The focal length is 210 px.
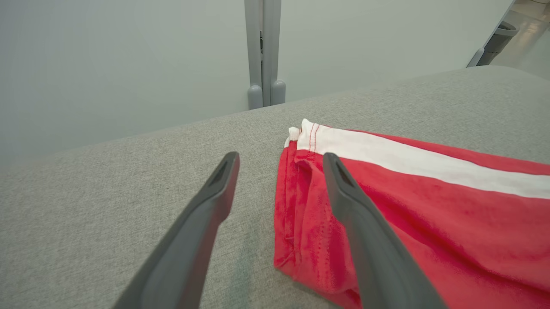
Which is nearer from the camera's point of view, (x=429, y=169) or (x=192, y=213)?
(x=192, y=213)

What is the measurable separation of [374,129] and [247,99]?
383mm

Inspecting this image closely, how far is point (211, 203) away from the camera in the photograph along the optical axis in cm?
7.6

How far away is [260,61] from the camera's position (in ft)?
1.65

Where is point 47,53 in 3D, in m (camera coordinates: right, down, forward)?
(-0.383, -0.160, 0.327)

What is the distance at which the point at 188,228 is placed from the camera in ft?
0.22

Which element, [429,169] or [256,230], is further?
[429,169]

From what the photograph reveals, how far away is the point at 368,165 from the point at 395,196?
0.04m

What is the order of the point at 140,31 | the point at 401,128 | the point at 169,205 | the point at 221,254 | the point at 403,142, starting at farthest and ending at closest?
1. the point at 140,31
2. the point at 401,128
3. the point at 403,142
4. the point at 169,205
5. the point at 221,254

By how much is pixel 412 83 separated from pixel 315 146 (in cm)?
26.0

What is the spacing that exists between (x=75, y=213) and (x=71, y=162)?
0.07 m

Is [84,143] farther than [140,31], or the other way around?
[84,143]

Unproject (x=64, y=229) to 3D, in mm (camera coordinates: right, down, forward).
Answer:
(-160, 61, 151)

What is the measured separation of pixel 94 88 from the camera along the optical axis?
0.40 meters

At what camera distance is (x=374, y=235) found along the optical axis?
0.214ft

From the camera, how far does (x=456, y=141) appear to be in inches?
9.19

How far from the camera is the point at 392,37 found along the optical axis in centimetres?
59.5

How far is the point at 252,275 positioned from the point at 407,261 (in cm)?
10.5

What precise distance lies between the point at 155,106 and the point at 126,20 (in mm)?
176

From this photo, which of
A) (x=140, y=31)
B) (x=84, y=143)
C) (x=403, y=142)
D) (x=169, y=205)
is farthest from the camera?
(x=84, y=143)

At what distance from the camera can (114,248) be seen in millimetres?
142

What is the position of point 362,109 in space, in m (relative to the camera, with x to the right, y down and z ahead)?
(0.116, -0.053, 0.281)

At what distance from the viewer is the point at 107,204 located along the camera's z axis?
0.17 metres
